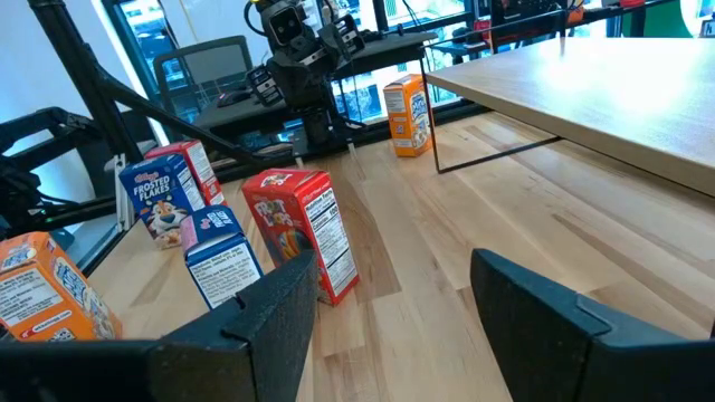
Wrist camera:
How far is pixel (x=451, y=241) from me, looking through this camera in inches? Digits only.
15.3
closer to camera: pixel (x=296, y=74) or pixel (x=295, y=315)?
pixel (x=295, y=315)
If you stretched a string from pixel (x=229, y=21) straight to pixel (x=355, y=187), how long would it be in inches? Digits only.
107.2
Calculate the distance from pixel (x=296, y=74) to pixel (x=451, y=241). In inches, please. Digits only.
12.2
Camera distance of pixel (x=229, y=21) in inches? Digits only.
107.1
